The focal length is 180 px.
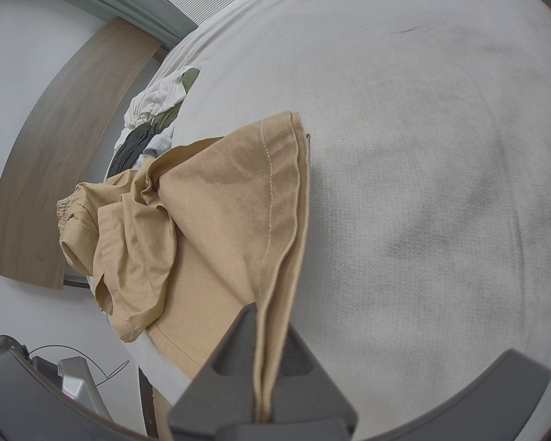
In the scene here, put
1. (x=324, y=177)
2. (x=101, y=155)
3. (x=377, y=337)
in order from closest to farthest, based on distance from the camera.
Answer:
(x=377, y=337)
(x=324, y=177)
(x=101, y=155)

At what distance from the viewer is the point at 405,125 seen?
0.333 ft

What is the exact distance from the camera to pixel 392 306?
0.088 m

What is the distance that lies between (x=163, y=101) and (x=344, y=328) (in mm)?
525

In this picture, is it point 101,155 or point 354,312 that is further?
point 101,155

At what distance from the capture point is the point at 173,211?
0.139m

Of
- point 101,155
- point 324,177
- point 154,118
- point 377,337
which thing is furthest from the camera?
point 101,155

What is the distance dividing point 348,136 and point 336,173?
31 millimetres

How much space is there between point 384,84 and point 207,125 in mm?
221

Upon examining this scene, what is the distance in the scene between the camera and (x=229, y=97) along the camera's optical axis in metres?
0.214

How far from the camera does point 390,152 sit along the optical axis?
0.345 feet

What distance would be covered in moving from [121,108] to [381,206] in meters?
1.149

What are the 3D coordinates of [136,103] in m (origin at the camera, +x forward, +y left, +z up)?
(0.351, 0.375, 0.320)

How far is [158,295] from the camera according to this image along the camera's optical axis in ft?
0.499

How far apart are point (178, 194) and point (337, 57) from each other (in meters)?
0.206

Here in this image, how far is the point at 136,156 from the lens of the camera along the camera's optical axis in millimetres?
297

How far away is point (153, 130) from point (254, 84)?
28.1 centimetres

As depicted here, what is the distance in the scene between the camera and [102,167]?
592 millimetres

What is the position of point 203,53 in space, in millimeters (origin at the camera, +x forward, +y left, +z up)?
(345, 184, 448)

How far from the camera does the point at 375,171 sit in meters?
0.109

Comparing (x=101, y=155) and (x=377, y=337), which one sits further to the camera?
(x=101, y=155)

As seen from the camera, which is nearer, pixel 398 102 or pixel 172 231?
pixel 398 102

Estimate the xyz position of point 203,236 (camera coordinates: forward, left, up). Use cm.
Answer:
(12.3, 5.2, -1.2)
